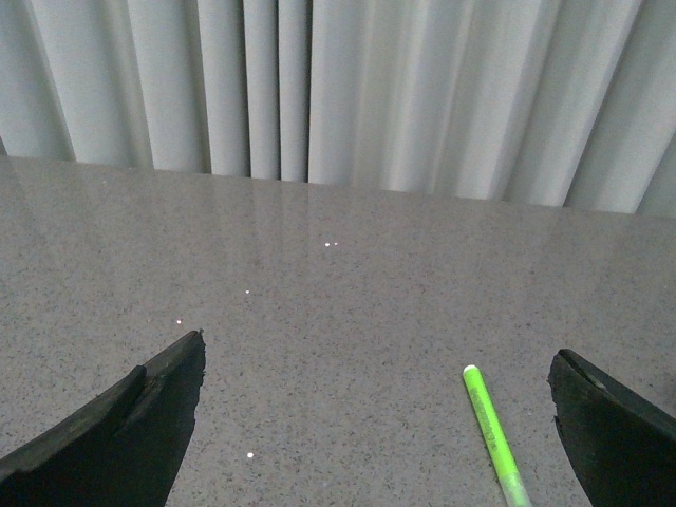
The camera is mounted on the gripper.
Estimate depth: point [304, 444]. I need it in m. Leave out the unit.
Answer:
0.313
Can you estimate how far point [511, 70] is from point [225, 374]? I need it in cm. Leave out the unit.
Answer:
54.2
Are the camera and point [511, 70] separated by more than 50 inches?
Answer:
no
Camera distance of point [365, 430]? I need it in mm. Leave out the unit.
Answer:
326
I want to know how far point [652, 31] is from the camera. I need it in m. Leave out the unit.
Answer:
0.564
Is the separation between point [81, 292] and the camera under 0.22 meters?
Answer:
no
